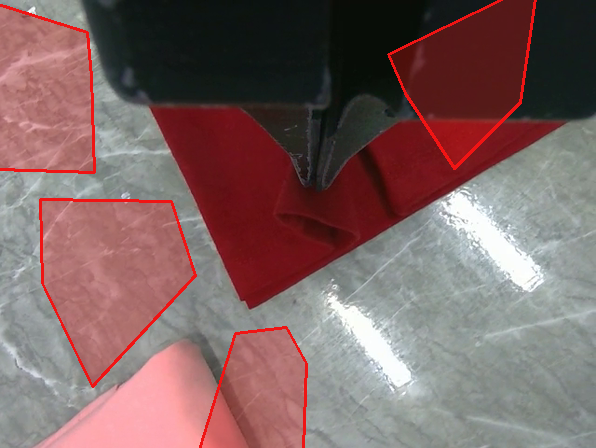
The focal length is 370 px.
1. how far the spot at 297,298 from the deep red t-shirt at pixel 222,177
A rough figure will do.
Around 3in
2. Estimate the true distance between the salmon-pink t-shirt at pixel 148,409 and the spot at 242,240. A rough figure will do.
Around 4in
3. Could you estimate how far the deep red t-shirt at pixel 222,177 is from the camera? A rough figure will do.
Around 9in
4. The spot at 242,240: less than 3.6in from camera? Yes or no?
No
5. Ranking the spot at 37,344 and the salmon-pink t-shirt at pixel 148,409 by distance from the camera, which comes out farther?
The spot at 37,344
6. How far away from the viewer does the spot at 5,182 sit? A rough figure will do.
Around 10in
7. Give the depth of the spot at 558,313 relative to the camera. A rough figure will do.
Around 7in
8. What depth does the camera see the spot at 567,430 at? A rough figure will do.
Around 7in
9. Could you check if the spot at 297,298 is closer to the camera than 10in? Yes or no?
Yes
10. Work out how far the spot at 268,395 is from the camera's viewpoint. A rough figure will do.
Around 8in
